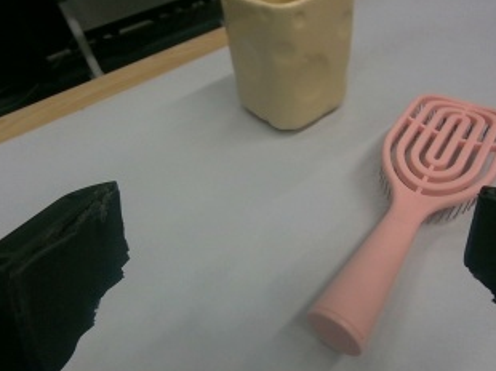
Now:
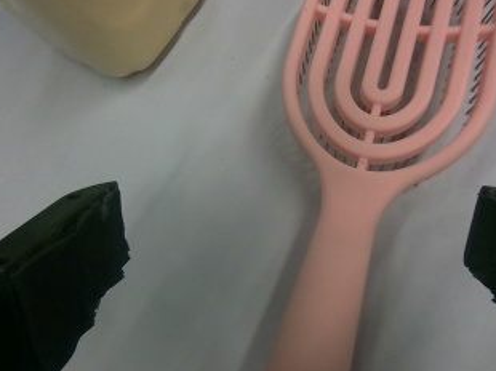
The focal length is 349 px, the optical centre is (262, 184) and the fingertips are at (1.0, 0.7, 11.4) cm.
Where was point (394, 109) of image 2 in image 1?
[441, 169]
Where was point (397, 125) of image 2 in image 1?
[442, 176]
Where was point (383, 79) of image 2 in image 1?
[437, 155]
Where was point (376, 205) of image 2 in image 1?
[423, 211]
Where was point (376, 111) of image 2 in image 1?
[431, 167]
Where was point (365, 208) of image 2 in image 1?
[416, 211]
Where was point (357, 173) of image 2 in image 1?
[415, 194]
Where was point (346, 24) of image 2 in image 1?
[421, 129]
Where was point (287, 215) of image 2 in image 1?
[358, 224]
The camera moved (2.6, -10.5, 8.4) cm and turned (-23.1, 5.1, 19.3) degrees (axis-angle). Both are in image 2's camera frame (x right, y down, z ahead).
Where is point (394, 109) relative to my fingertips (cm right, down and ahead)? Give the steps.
Same point in image 1: (441, 169)
Lens distortion: small
Corrected for the turn = (441, 169) rotated by (23.1, -5.1, -19.3) degrees = (384, -39)
Shift in y = -39 - 109 = -148 px
Pixels from centre = -39 - 184 = -223 px
Depth = (focal length · move down - pixels from centre · move ahead) / shift = (349 · (-10.5) - (-223) · 8.4) / (-148) = (-3664.5 - (-1873.2)) / (-148) = -1791.3 / (-148) = 12.1 cm
Right of the camera = (x - centre x) · depth / focal length = (394 - 262) · 12.1 / 349 = 4.6 cm
Down from the camera = (y - centre y) · depth / focal length = (109 - 184) · 12.1 / 349 = -2.6 cm
From the fingertips = (right, down, depth) - fingertips = (4.6, -2.6, 12.1) - (1.0, 0.7, 11.4) = (3.6, -3.3, 0.7) cm
Would closing now pinch that exact spot? no
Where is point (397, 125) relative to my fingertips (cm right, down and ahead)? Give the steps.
Same point in image 1: (442, 176)
Lens distortion: small
Corrected for the turn = (442, 176) rotated by (23.1, -5.1, -19.3) degrees = (386, -31)
Shift in y = -31 - 125 = -156 px
Pixels from centre = -31 - 184 = -215 px
Depth = (focal length · move down - pixels from centre · move ahead) / shift = (349 · (-10.5) - (-215) · 8.4) / (-156) = (-3664.5 - (-1806)) / (-156) = -1858.5 / (-156) = 11.9 cm
Right of the camera = (x - centre x) · depth / focal length = (397 - 262) · 11.9 / 349 = 4.6 cm
Down from the camera = (y - centre y) · depth / focal length = (125 - 184) · 11.9 / 349 = -2.0 cm
From the fingertips = (right, down, depth) - fingertips = (4.6, -2.0, 11.9) - (1.0, 0.7, 11.4) = (3.6, -2.7, 0.5) cm
Would closing now pinch that exact spot? no
